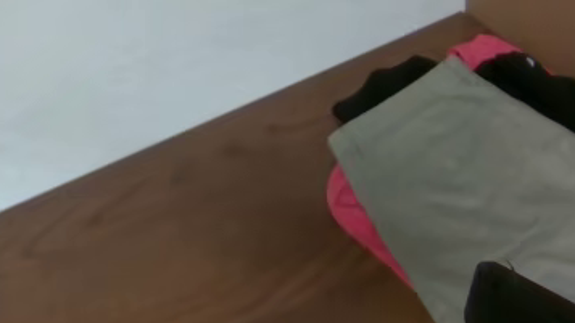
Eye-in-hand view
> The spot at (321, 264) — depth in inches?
Roughly 25.3 in from the viewpoint.
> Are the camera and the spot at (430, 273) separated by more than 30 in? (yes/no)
no
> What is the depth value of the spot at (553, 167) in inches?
Its depth is about 24.7 in.
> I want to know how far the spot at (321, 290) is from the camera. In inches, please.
It's about 24.4 in away.
